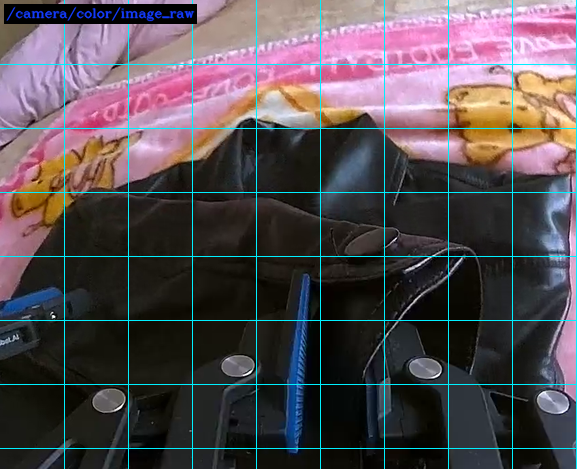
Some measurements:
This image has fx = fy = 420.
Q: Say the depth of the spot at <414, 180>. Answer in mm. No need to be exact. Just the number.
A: 314
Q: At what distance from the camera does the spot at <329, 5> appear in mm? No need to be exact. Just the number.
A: 786
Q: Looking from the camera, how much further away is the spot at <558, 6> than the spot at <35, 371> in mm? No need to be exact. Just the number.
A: 221
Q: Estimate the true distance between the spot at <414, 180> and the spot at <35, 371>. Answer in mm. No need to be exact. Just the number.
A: 338
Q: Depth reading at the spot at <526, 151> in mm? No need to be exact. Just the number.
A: 303
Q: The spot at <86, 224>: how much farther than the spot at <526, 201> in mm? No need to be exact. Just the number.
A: 137
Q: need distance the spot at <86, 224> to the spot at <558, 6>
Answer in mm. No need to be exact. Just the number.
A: 729
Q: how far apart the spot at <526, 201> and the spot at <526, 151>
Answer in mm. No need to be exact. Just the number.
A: 111
